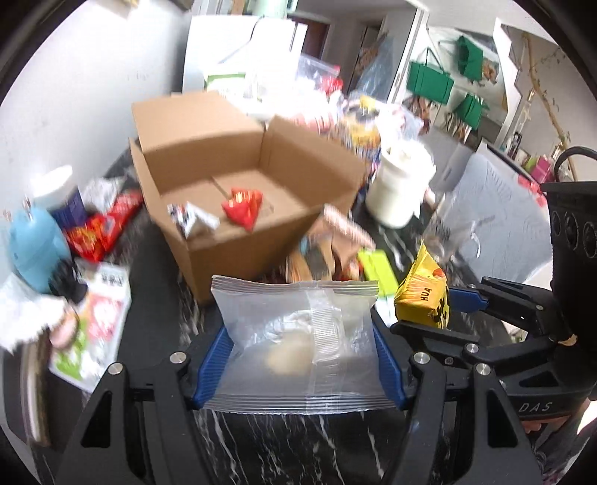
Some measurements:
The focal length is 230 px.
Does the yellow packet at [424, 295] fall at a range of less than 53 mm from the camera? Answer yes or no.

No.

Does the dark marbled worktop at [269, 448] fall at a range of less than 80 mm from the camera? Answer yes or no.

No.

Does point [229, 208] fall at a range of less than 500 mm from the camera? Answer yes or no.

Yes.

Does point [211, 155] fall at a range of less than 200 mm from the camera? Answer yes or no.

No.

